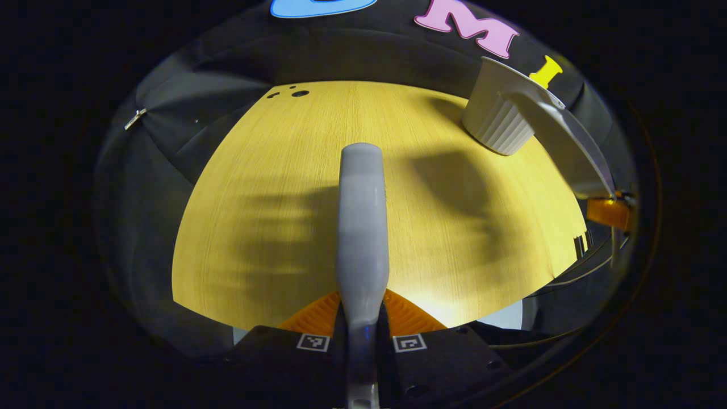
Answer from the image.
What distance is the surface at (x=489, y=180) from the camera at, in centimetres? About 26.3cm from the camera.
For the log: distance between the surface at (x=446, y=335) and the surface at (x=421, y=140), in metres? Around 0.315m, point to point.
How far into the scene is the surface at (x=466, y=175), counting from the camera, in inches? Maybe 10.3in.
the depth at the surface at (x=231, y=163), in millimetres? 243mm from the camera.
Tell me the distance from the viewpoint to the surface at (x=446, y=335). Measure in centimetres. Roughly 6.1cm.
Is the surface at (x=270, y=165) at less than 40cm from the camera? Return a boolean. True
